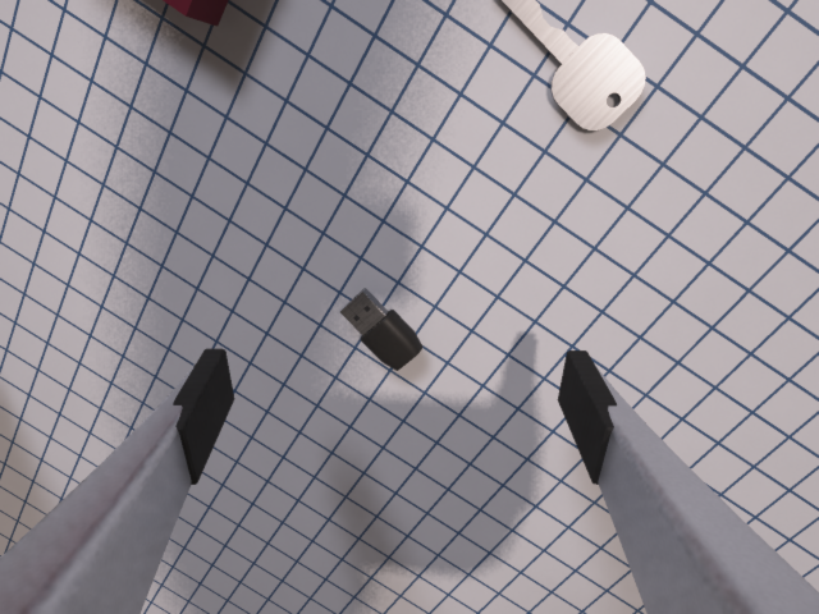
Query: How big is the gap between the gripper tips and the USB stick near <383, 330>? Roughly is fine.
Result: about 4 cm
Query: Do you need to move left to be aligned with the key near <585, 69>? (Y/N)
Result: N
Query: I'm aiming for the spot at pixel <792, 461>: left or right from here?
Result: right
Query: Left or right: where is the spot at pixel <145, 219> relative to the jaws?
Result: left
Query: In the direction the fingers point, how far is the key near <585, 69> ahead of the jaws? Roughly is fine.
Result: about 4 cm
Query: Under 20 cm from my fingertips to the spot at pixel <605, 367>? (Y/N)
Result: Y
